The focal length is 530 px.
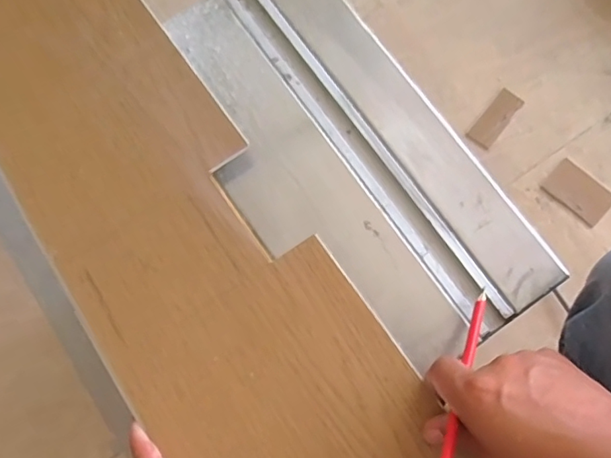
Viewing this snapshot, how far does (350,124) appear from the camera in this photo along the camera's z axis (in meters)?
0.463

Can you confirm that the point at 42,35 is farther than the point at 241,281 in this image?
Yes

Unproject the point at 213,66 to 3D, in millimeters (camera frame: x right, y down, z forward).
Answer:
(-79, -143, 487)

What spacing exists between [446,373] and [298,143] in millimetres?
234

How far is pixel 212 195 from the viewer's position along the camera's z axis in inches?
16.97

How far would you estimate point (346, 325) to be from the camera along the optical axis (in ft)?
1.263

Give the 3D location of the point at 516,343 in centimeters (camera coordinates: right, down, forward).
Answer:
(26.3, 14.4, 63.1)

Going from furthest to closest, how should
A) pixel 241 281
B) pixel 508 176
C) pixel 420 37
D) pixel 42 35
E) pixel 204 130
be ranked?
pixel 420 37, pixel 508 176, pixel 42 35, pixel 204 130, pixel 241 281

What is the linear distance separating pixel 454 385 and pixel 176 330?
206mm

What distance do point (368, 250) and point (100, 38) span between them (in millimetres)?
308

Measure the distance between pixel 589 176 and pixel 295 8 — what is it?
1.511ft

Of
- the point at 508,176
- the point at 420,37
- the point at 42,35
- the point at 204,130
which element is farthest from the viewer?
the point at 420,37

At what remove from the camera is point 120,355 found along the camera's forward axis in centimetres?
40.2

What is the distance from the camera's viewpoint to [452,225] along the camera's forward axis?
1.406 ft

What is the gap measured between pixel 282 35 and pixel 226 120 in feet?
0.337

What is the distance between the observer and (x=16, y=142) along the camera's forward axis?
1.565ft

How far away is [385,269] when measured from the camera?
1.396 ft

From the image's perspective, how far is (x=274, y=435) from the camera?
36.6 centimetres

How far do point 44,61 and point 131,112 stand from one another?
10.4 centimetres

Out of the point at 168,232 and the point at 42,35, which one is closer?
the point at 168,232

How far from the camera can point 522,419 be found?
0.908 ft

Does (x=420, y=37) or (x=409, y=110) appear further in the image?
(x=420, y=37)

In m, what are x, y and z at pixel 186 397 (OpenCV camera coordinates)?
(-0.084, 0.121, 0.384)
